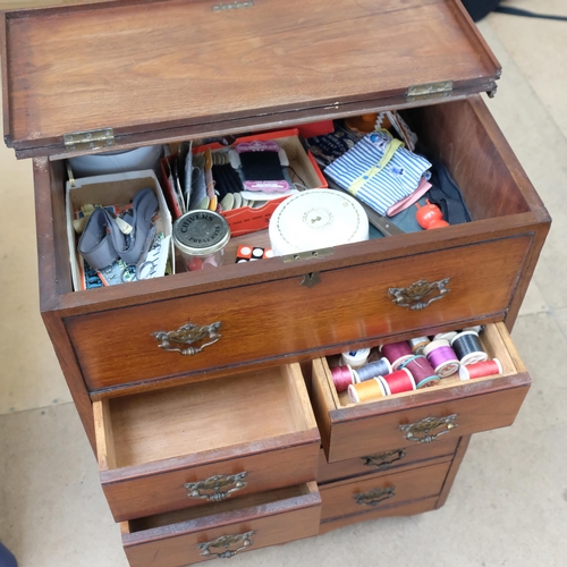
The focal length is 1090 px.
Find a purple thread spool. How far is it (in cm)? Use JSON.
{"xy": [441, 357], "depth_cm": 106.9}
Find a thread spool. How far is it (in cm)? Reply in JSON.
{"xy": [481, 370], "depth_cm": 105.1}
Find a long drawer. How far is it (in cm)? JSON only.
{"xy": [280, 292], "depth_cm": 97.7}
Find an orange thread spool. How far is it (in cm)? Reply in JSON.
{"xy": [365, 390], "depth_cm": 103.9}
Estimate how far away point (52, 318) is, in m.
0.926
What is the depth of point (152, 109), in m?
1.005
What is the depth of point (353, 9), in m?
1.107
